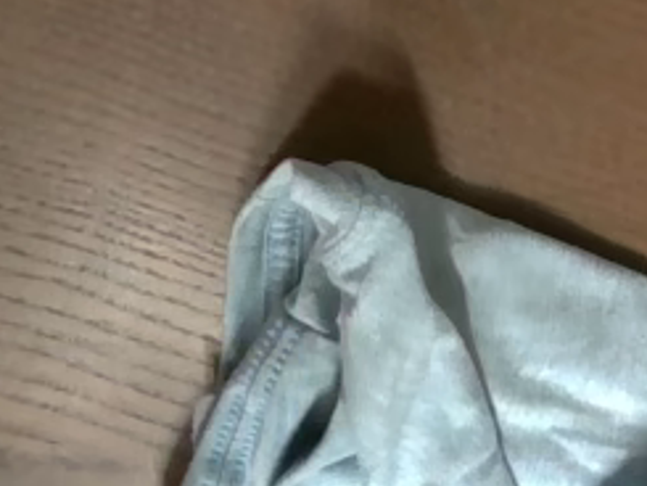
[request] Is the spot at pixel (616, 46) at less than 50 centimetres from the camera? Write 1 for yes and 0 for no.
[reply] 1
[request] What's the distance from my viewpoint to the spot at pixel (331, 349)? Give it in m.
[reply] 0.222 metres.
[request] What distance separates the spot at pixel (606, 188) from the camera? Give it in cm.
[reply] 22.6 centimetres.
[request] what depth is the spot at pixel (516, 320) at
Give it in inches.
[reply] 9.3 inches.
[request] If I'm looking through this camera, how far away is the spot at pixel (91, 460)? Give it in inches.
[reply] 9.9 inches.
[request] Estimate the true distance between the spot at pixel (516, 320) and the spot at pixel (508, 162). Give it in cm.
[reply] 4.4 centimetres.
